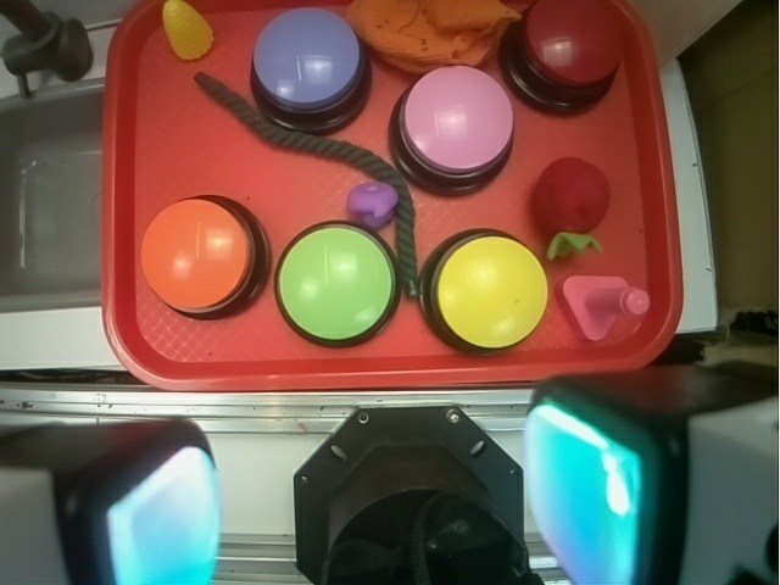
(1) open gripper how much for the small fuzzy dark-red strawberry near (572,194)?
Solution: Roughly 4.8 centimeters.
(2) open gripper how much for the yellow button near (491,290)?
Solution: Roughly 7.1 centimeters.
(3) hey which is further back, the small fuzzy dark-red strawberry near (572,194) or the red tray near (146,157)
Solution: My answer is the red tray.
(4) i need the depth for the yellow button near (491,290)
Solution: It's about 24.8 centimeters away.
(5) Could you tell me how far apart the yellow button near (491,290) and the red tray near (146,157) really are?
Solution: Approximately 26.5 centimeters.
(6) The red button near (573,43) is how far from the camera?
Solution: Looks like 25.3 centimeters.
